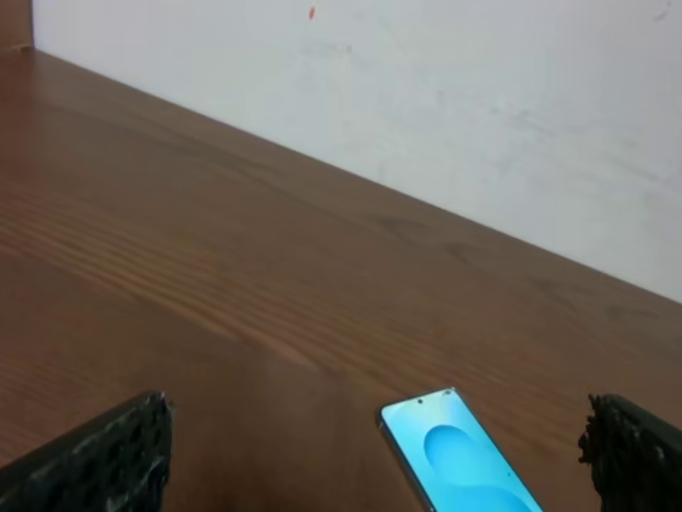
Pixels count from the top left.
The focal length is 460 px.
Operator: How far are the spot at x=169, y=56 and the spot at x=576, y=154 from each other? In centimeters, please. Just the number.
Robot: 52.1
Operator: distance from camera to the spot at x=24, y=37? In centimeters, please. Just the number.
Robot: 62.2
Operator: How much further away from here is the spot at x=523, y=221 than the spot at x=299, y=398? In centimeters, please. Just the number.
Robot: 30.0
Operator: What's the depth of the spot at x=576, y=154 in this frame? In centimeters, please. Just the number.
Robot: 54.0
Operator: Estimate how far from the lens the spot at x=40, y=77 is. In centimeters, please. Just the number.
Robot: 57.1
